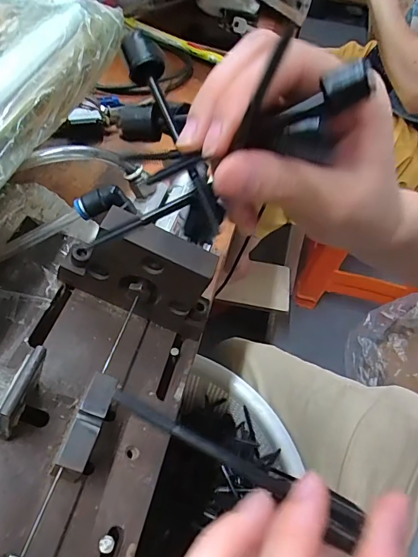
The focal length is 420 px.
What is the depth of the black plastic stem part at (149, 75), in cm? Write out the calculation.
Opposite edges: (141, 33), (174, 143)
Physical size ~ 4.6 cm
Apparent size = sqrt((174 - 141)**2 + (143 - 33)**2) = 115 px
Distance from the camera = focal length * physical size / apparent size = 420 * 4.6 / 115 = 16.8 cm
